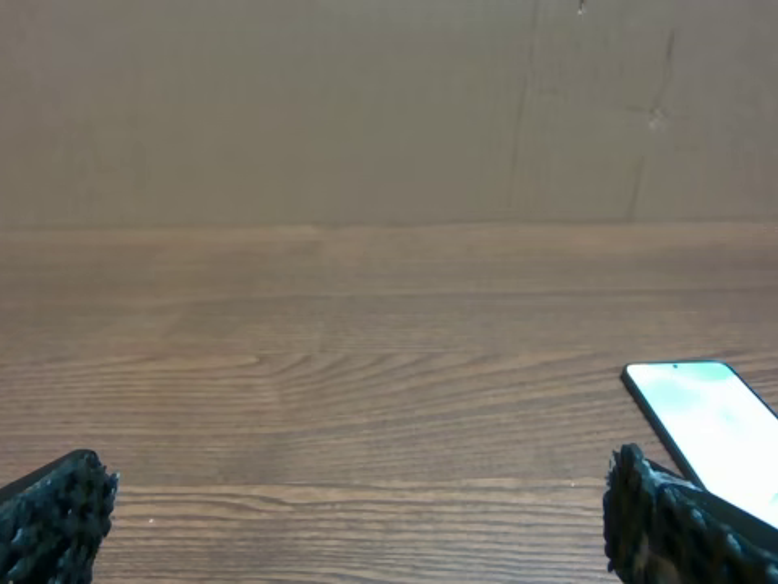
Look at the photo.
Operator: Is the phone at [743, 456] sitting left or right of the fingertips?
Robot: right
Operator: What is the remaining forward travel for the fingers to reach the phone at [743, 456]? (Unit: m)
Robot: 0.159
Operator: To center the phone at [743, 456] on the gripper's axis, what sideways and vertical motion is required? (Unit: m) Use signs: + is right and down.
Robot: 0.220, 0.145
